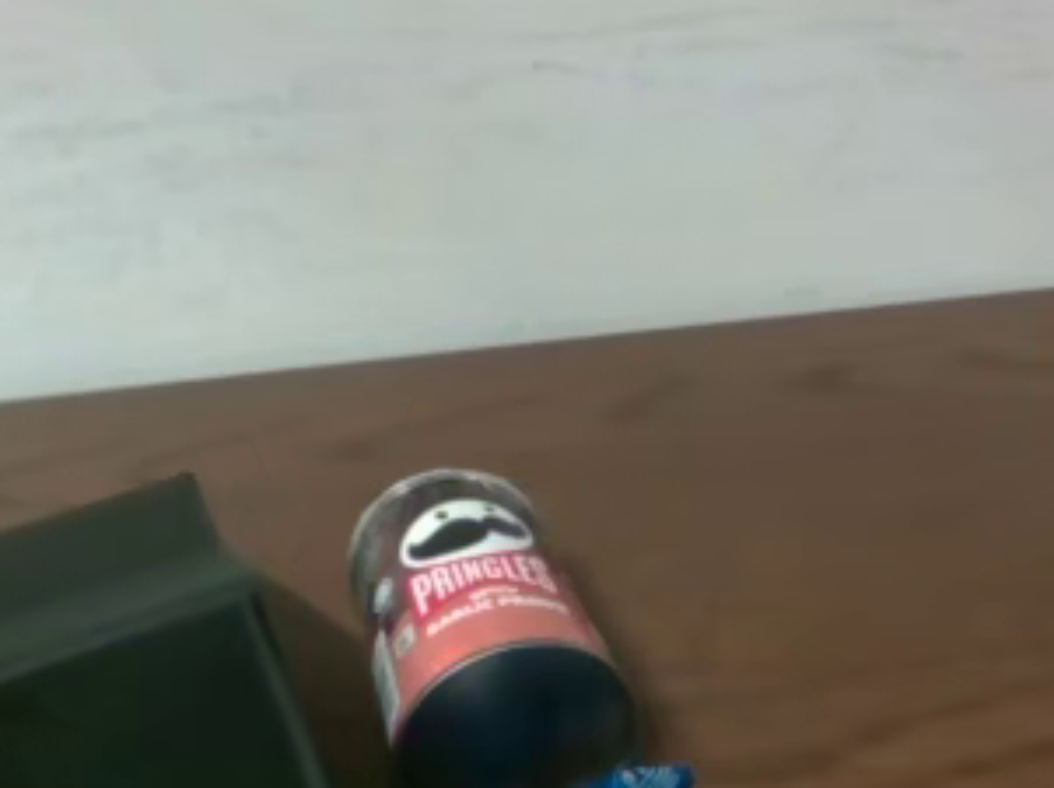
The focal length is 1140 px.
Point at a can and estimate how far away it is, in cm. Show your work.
Location: (505, 698)
Opposite edges: (380, 694), (571, 591)
Span in the image = √((571 - 380)² + (694 - 591)²) = 217 px
True span ≈ 5.9 cm
Distance from the camera = focal length × true span / span in the image = 1140 × 5.9 / 217 = 31.0 cm
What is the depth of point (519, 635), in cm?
29.2
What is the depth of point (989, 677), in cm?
35.0
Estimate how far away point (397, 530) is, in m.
0.353
